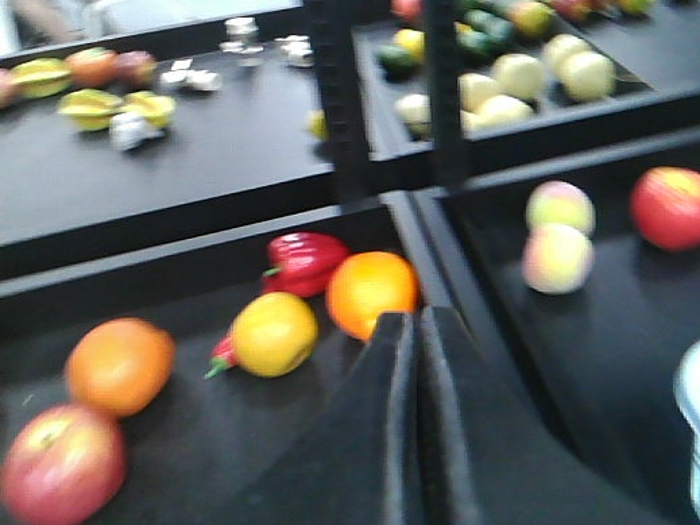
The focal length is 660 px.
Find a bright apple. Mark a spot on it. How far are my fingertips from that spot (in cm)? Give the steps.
Where the fingertips would meet: pixel (415, 354), depth ≈ 12.0 cm
Bright apple: pixel (676, 204), depth ≈ 75.7 cm
Forward = object depth - fingertip depth = 75.7 - 12.0 = 63.7 cm
Right of the fingertips ≈ 29.8 cm
Down from the fingertips ≈ -1.2 cm
Distance = √(forward² + right² + down²) = √(63.7² + 29.8² + (-1.2)²) = 70.3 cm
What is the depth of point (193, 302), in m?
0.825
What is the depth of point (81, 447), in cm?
57.1
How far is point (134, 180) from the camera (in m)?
1.080
